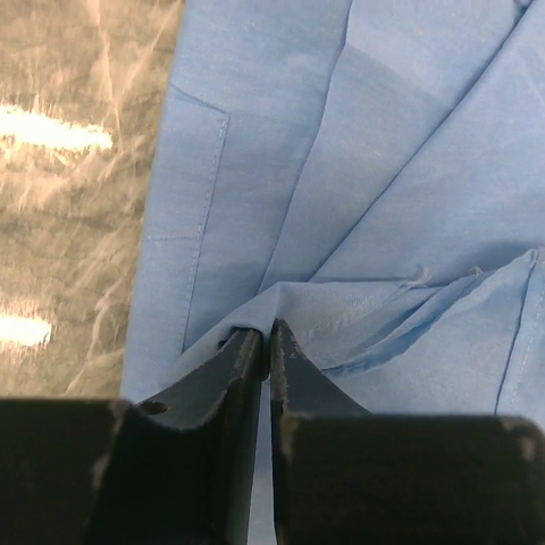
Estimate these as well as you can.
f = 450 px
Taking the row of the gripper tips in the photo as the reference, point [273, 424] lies below it.
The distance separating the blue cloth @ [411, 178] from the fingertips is 8.9 cm.
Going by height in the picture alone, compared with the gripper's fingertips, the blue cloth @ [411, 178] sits higher.
